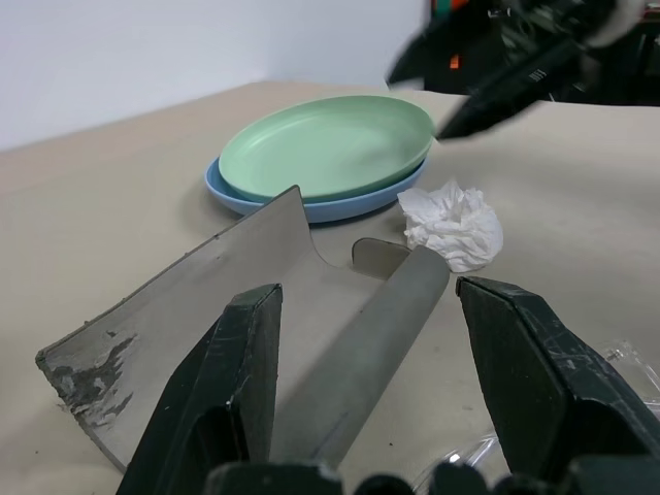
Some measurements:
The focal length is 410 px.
camera range to the spot at pixel (437, 419) (cm): 16.5
camera range to the spot at pixel (484, 338) (cm): 9.0
camera range to the spot at pixel (487, 117) (cm): 21.3
camera range to the spot at pixel (69, 338) (cm): 15.0
camera range to the spot at pixel (365, 173) (cm): 33.8
camera range to the spot at pixel (522, 76) (cm): 20.3
